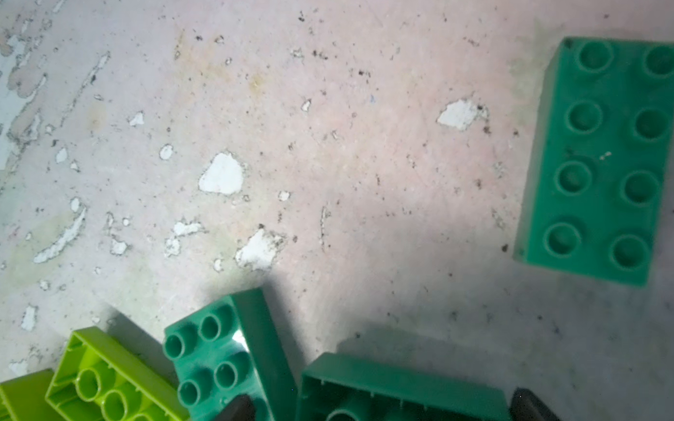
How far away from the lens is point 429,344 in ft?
0.373

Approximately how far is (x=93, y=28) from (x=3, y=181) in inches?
3.54

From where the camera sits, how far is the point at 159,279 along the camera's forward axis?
15.8 centimetres

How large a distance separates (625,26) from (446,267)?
0.097m

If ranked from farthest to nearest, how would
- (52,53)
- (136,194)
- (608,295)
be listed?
(52,53) → (136,194) → (608,295)

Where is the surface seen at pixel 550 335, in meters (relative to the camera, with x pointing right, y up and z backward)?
(0.072, -0.039, -0.100)

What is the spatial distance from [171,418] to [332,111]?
13.4 centimetres

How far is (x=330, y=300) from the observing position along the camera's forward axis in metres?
0.128

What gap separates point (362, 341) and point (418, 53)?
0.105m

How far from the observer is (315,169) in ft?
0.444

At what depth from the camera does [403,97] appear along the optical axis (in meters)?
0.125

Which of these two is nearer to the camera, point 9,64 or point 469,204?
point 469,204

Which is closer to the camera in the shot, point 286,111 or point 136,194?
point 286,111

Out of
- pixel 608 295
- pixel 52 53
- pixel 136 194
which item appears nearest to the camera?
pixel 608 295

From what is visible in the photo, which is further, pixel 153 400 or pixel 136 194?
pixel 136 194

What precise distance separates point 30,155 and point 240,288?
0.456ft

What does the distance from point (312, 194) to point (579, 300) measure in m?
0.102

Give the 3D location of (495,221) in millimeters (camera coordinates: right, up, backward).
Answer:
(56, -4, -109)

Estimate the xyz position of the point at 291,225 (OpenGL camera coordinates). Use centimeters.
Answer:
(-1.8, -0.6, -13.7)

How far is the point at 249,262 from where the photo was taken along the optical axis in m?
0.142

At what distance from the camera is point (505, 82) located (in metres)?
0.112

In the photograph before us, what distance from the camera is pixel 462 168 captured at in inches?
4.52

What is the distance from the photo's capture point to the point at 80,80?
0.185 m
